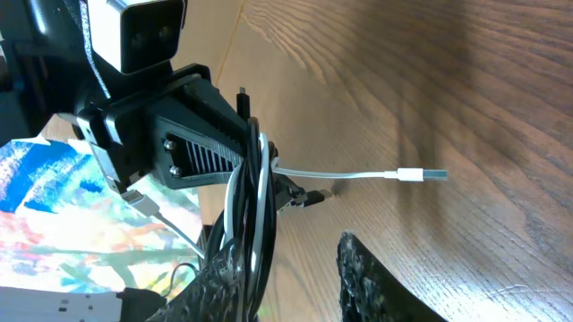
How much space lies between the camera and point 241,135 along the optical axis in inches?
6.89

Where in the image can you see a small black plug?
(308, 199)

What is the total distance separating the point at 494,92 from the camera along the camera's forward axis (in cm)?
17.9

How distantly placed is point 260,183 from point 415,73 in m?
0.177

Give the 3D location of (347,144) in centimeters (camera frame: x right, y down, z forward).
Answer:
(6.4, -1.5, 29.1)

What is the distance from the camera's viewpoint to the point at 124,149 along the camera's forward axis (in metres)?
0.176

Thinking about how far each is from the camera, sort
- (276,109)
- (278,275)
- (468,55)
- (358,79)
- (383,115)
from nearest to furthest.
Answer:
(468,55) < (383,115) < (358,79) < (278,275) < (276,109)

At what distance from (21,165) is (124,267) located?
0.526 metres

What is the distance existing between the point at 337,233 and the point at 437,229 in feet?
0.337

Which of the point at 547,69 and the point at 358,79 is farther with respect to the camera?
the point at 358,79

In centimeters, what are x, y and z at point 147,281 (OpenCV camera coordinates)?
(-56.6, 50.4, 119.4)

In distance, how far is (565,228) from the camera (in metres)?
0.141

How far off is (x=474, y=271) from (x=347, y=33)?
26.2 centimetres

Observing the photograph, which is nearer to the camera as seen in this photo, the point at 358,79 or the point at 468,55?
the point at 468,55

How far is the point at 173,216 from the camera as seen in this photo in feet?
3.473

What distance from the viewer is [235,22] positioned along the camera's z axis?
0.774m

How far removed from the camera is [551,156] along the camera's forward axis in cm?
15.0

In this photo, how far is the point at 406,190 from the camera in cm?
22.3
